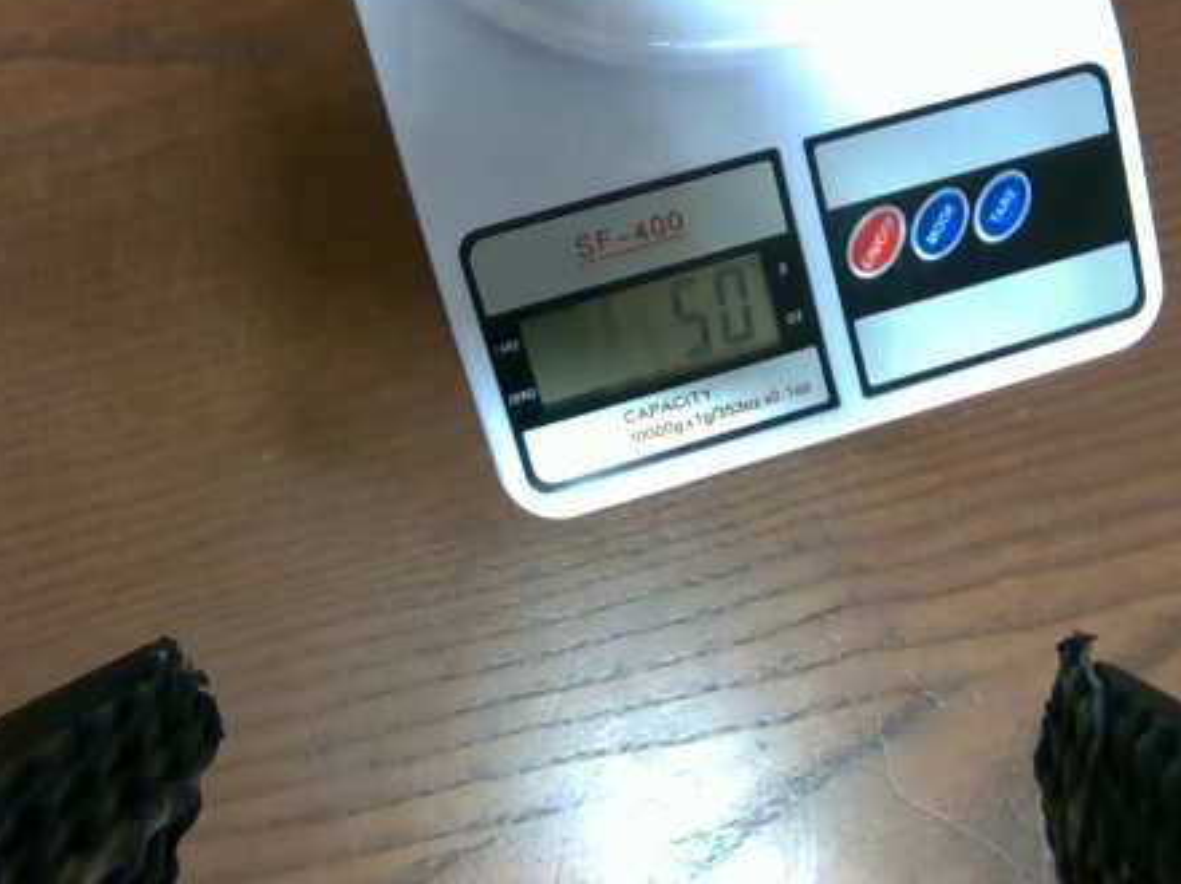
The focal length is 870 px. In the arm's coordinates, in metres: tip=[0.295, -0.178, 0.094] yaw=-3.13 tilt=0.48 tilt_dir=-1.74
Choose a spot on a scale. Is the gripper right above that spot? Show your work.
Scale: pixel (777, 175)
Spot straight below the gripper: (585, 563)
Error right in the image ≈ 0.037 m
Error up in the image ≈ 0.082 m
Image right, in the arm's axes = (cos(yaw), sin(yaw)) = (cos(-3.13), sin(-3.13)) = (-1.000, -0.012)
Image up, in the arm's axes = (-sin(yaw), cos(yaw)) = (0.012, -1.000)
Move = error right × image right + error up × image up = 0.037 × (-1.000, -0.012) + 0.082 × (0.012, -1.000) = (-0.036, -0.082) m
Target = tip + move = (0.295, -0.178) + (-0.036, -0.082) = (0.259, -0.260) m
Length of the move = √((-0.036)² + (-0.082)²) = 0.090 m
Lined up (within 0.02 m)? 0.090 ≥ 0.02, so no
